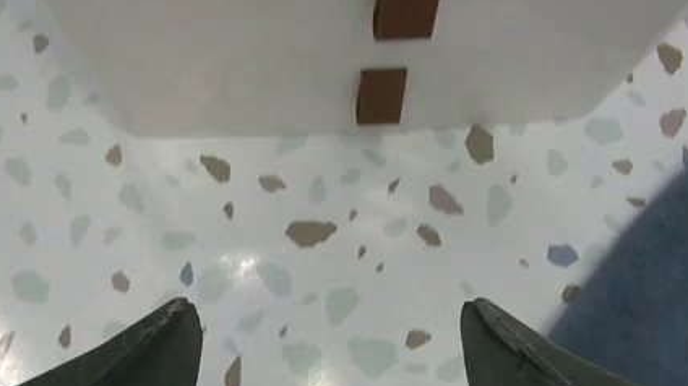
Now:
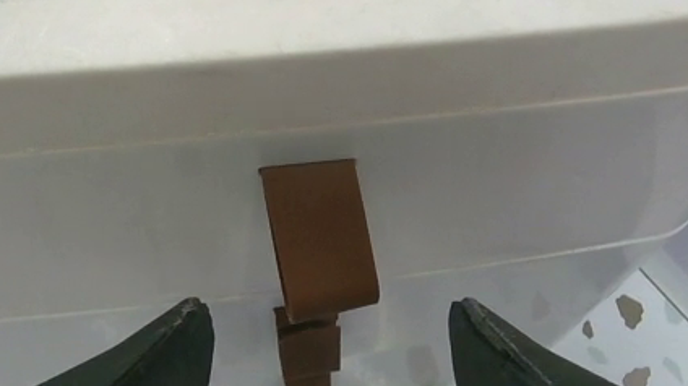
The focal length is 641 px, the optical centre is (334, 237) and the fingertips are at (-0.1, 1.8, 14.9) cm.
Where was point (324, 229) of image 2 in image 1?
out of view
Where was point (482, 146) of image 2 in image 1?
out of view
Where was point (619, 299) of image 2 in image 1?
[659, 47]
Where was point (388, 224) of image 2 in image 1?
out of view
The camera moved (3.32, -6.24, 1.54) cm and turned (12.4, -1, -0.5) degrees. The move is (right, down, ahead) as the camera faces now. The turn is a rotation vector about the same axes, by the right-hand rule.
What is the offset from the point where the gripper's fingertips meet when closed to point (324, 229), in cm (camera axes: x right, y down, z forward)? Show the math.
Same point in image 1: out of view, so can't triangulate
Estimated depth ≈ 13.2 cm
Right of the camera = (x - centre x) * depth / focal length = (324 - 334) * 13.2 / 641 = -0.2 cm
Down from the camera = (y - centre y) * depth / focal length = (229 - 237) * 13.2 / 641 = -0.2 cm
Offset = (right, down, depth) - fingertips = (-0.2, -0.2, 13.2) - (-0.1, 1.8, 14.9) = (-0.1, -2.0, -1.7) cm
Would closing now pinch that exact spot? no
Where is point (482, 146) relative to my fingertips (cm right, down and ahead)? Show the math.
Same point in image 1: out of view, so can't triangulate
Estimated depth ≈ 13.4 cm
Right of the camera = (x - centre x) * depth / focal length = (482 - 334) * 13.4 / 641 = 3.1 cm
Down from the camera = (y - centre y) * depth / focal length = (146 - 237) * 13.4 / 641 = -1.9 cm
Offset = (right, down, depth) - fingertips = (3.1, -1.9, 13.4) - (-0.1, 1.8, 14.9) = (3.2, -3.7, -1.5) cm
Would closing now pinch that exact spot? no
